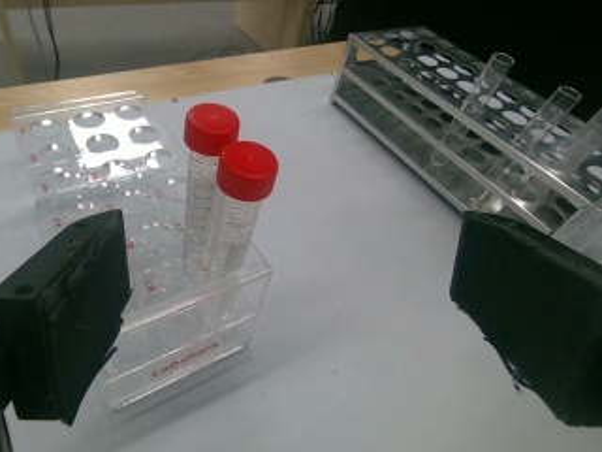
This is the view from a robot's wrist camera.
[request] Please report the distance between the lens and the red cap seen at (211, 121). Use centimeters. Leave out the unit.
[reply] 15
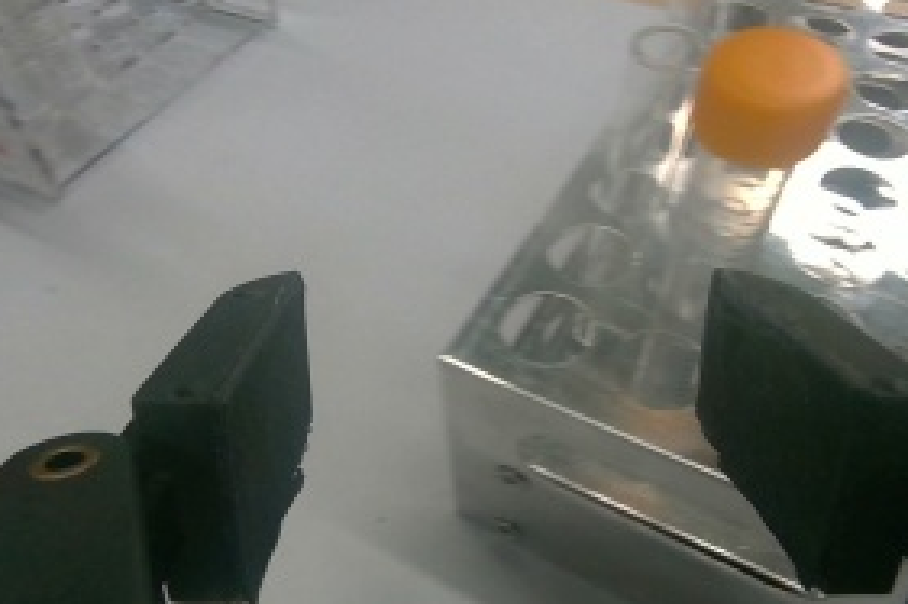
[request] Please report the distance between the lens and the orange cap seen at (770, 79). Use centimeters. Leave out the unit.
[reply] 10
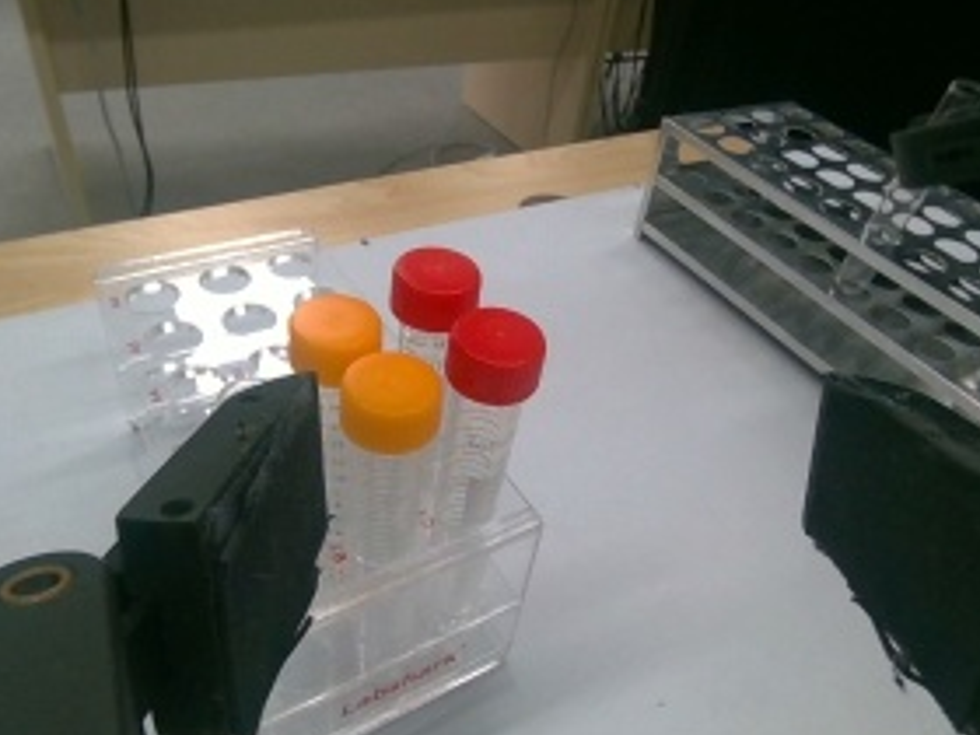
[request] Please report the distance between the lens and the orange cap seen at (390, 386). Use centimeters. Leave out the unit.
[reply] 15
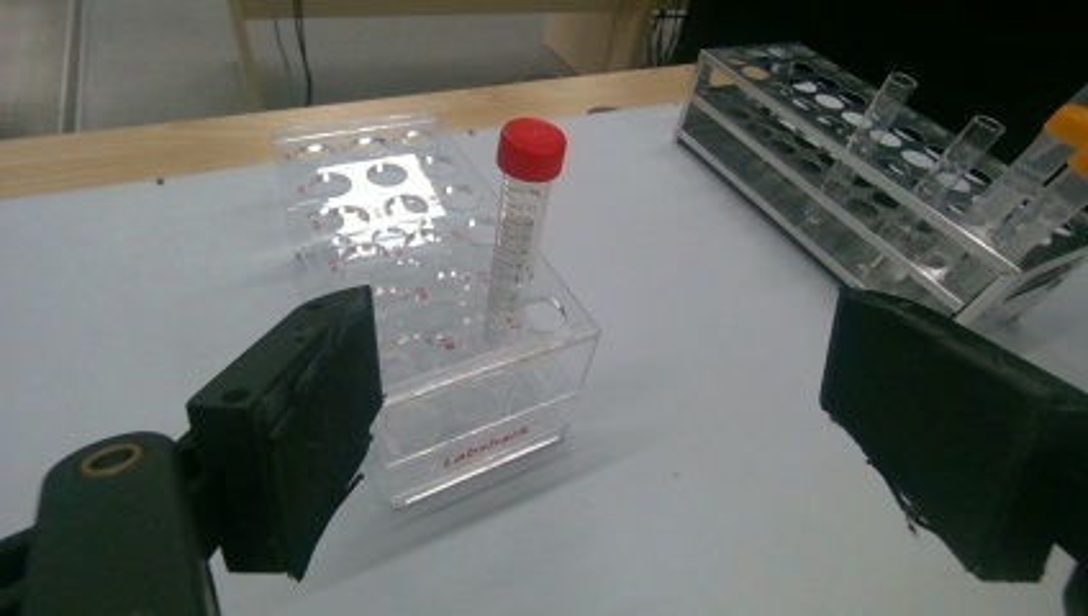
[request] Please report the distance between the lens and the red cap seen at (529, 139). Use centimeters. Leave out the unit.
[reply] 17
